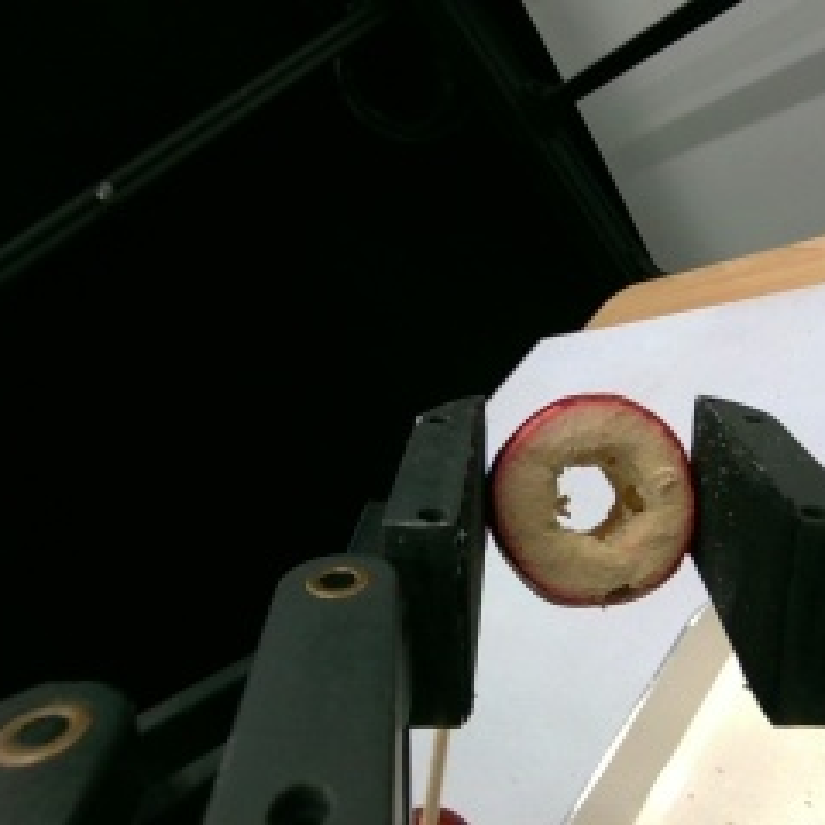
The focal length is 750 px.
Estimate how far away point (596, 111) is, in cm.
168.8
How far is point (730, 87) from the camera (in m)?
1.480
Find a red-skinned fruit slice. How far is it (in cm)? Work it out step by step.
Location: (589, 568)
Edges: (591, 393), (591, 603)
Span in pixels = 603 - 393 = 210 px
Actual span: about 2.3 cm
Distance from the camera = focal length * actual span / span in pixels = 750 * 2.3 / 210 = 8.2 cm
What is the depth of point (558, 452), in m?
0.082
